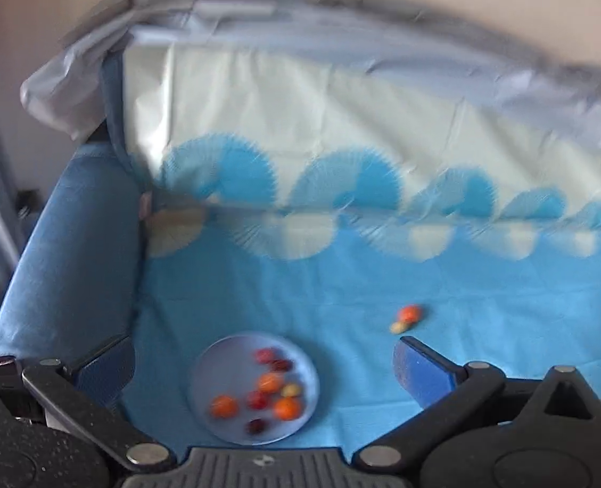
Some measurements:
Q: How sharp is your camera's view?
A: Somewhat blurry.
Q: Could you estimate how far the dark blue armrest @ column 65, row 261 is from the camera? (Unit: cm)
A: 53.6 cm.
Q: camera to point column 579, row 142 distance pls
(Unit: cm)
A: 90.1 cm.
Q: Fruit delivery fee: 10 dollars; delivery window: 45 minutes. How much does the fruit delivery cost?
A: The fruit delivery fee is 10 dollars.
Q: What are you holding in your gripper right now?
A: Nothing, it's empty.
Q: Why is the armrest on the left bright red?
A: The armrest on the left isn't red; it's dark blue.
